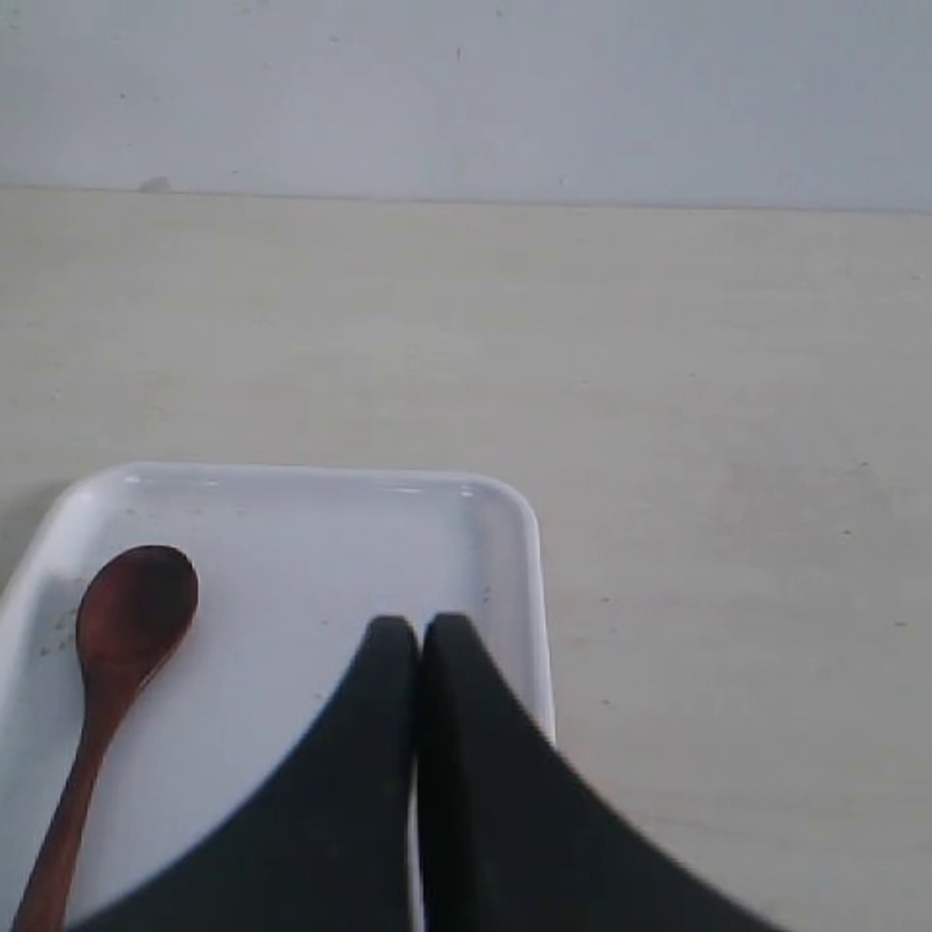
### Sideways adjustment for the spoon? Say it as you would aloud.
four inches left

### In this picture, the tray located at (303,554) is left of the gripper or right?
left

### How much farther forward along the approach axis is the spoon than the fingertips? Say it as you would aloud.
eight inches

